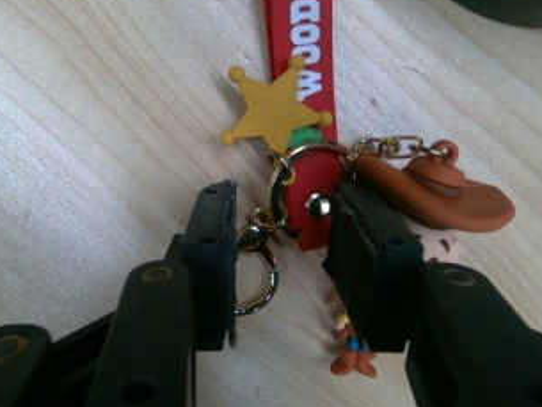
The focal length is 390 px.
<question>distance camera the keychain at (306, 176)
Reply in plain English.</question>
<answer>Depth: 0.109m.</answer>
<question>Report the depth value at point (443, 290). Reply in plain English.</question>
<answer>I'd estimate 0.067m.</answer>
<question>Of point (274, 180) and point (535, 322), which is a longer way from the camera? Reply in plain English.</question>
<answer>Point (535, 322) is more distant.</answer>
<question>Please report the distance between the lens and point (139, 342). Reply in plain English.</question>
<answer>The depth is 0.055m.</answer>
<question>Checking: how far is point (358, 233) from my camera right now? Reply in plain English.</question>
<answer>Close to 0.080m.</answer>
<question>Depth ordering question: point (420, 91) in front of point (31, 9) relative to the camera?</question>
<answer>no</answer>
